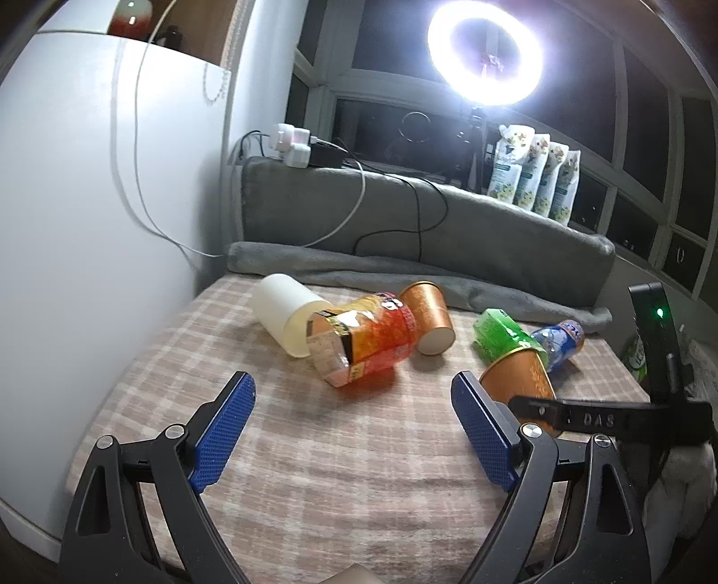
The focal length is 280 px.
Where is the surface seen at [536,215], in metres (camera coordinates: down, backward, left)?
(-0.167, -0.447, -0.366)

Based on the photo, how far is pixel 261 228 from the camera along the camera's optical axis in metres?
0.503

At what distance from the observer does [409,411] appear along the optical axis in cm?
26.6

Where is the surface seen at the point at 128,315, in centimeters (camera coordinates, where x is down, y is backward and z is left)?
(2.3, -28.7, 31.1)

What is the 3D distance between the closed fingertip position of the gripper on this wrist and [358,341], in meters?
0.124

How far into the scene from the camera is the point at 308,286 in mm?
470

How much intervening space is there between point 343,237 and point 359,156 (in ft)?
2.802

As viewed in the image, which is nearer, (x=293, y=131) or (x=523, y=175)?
(x=293, y=131)

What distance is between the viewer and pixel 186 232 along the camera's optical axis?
0.403 metres

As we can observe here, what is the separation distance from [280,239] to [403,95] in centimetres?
96.5

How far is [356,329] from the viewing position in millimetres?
258

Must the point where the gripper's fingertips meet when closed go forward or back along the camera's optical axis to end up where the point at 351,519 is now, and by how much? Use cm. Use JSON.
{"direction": "forward", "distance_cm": 2.8}

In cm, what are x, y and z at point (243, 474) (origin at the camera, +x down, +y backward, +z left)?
(14.1, -17.6, 8.8)

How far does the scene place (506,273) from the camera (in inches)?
19.26

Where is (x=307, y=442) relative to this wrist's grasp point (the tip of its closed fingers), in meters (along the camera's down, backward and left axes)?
(0.091, -0.087, 0.040)

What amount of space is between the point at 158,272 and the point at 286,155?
11.44 inches

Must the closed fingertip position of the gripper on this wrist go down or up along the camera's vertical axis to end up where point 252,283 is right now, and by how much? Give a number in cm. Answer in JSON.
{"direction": "up", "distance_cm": 6.1}

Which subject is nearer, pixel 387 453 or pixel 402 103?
pixel 387 453

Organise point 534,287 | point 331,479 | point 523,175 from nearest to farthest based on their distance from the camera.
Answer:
1. point 331,479
2. point 534,287
3. point 523,175

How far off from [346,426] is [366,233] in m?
0.345

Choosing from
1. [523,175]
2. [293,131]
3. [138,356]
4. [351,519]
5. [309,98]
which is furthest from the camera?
[309,98]

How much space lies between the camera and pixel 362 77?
925 millimetres

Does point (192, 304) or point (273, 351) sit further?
point (192, 304)

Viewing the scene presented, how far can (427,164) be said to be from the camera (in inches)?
44.82

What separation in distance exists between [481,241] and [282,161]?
396mm

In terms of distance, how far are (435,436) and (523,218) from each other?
16.70 inches

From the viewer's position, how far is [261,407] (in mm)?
242
